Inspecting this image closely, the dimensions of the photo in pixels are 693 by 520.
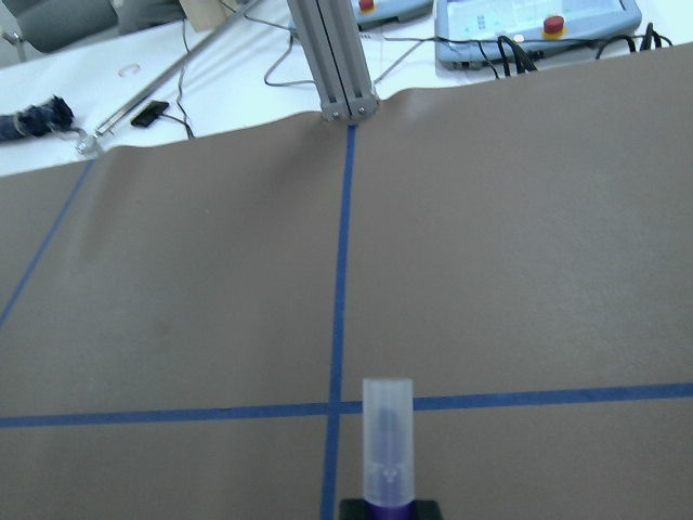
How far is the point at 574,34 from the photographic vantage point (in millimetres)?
671

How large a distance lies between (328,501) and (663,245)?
0.311 meters

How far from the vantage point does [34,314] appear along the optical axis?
0.504m

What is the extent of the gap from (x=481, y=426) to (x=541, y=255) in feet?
0.487

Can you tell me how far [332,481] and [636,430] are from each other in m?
0.198

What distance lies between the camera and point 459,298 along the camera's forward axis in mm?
398

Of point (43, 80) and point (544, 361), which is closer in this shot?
point (544, 361)

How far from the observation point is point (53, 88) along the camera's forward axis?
1.012 metres

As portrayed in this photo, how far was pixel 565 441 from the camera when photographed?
0.319 metres

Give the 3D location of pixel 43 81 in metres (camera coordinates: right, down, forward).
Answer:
(-0.632, -0.368, 1.038)

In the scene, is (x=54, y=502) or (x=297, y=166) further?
(x=297, y=166)

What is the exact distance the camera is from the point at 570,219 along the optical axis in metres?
0.415

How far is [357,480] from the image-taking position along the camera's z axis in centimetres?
33.6

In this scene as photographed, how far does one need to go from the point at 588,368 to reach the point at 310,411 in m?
0.199

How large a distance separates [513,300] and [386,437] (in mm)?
205

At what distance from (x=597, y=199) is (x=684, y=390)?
0.168 m

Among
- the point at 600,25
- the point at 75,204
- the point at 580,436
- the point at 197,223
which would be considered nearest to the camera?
the point at 580,436

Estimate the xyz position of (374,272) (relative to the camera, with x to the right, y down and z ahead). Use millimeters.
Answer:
(24, 12, 432)

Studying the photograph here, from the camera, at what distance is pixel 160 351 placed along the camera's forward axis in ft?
1.438

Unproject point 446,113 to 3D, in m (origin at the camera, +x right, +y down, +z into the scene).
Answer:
(0.105, -0.153, 0.526)

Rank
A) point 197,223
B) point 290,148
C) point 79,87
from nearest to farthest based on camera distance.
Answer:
point 197,223, point 290,148, point 79,87

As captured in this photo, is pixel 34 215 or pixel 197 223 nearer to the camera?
pixel 197 223

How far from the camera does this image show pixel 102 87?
3.167 feet
